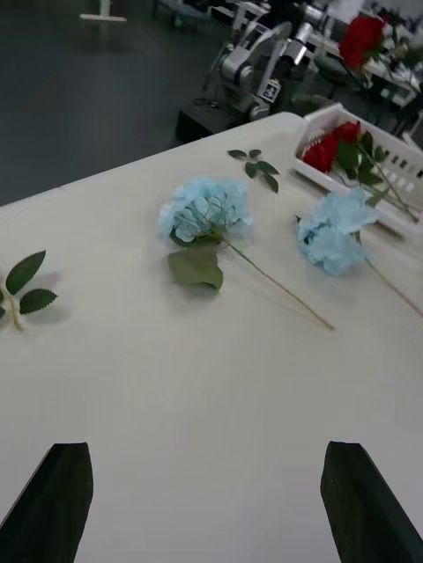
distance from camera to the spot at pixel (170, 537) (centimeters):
28.7
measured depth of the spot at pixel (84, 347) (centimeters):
37.8
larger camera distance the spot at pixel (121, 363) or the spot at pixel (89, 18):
spot at pixel (89, 18)
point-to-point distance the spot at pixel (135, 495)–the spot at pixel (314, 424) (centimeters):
21.1
